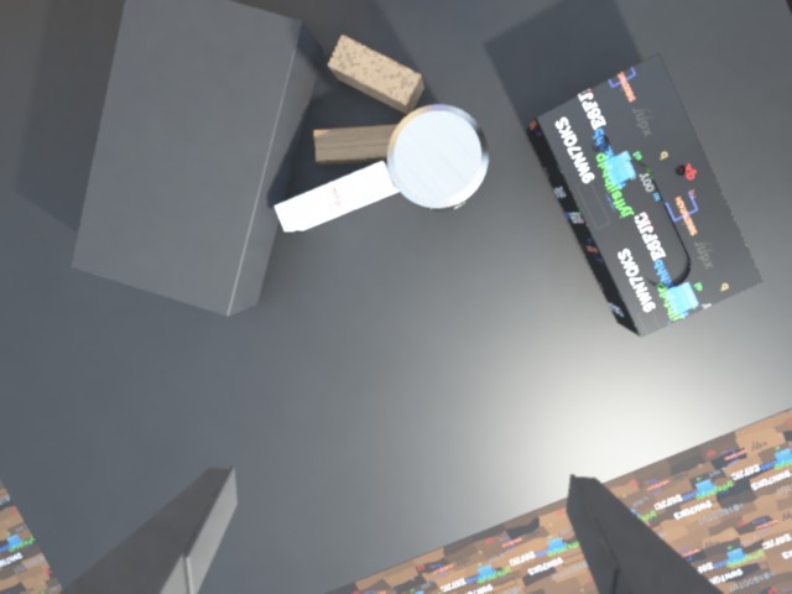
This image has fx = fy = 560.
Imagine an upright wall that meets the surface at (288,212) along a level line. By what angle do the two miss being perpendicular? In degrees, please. 0 deg
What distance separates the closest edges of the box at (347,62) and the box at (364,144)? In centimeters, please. 1.1 cm
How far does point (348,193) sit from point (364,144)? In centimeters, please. 4.7 cm
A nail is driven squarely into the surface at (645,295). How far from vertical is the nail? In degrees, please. 0 deg
